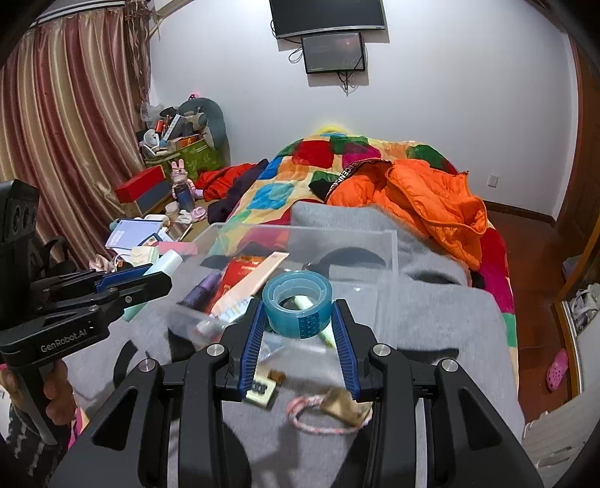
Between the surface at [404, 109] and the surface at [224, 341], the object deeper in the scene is the surface at [404, 109].
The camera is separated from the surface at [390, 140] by 4.7 ft.
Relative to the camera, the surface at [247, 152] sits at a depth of 6.0 ft.
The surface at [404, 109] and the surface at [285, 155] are 3.5 ft apart.
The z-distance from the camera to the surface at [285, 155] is 2.7 ft.
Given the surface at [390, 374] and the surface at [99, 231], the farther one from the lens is the surface at [99, 231].
